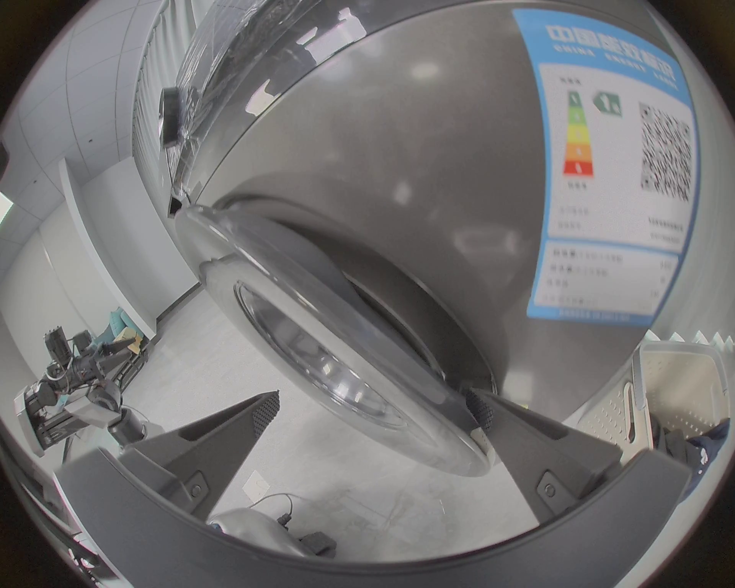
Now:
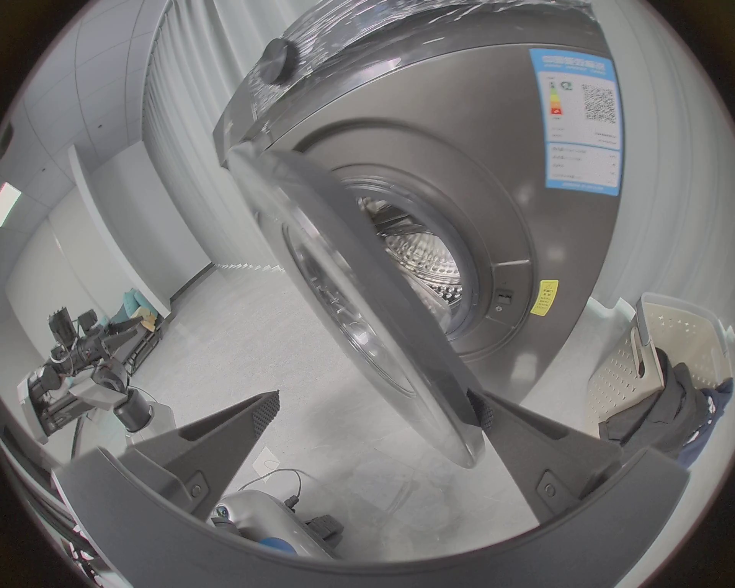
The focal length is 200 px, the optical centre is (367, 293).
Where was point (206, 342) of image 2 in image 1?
[189, 369]
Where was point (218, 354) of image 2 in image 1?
[199, 383]
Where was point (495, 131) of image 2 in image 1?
[423, 209]
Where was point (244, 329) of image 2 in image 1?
[224, 358]
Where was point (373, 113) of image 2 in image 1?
[257, 182]
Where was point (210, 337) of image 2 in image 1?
[192, 364]
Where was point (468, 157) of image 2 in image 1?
[383, 249]
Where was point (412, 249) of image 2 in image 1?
hidden
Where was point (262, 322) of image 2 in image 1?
[242, 351]
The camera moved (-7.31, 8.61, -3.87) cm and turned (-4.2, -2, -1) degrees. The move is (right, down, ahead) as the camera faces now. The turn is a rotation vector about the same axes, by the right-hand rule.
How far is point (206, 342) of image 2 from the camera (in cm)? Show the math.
Same point in image 1: (189, 369)
Lens distortion: too large to triangulate
Depth: about 124.7 cm
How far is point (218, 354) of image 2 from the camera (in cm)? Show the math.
Same point in image 1: (199, 383)
Lens distortion: too large to triangulate
Depth: about 109.5 cm
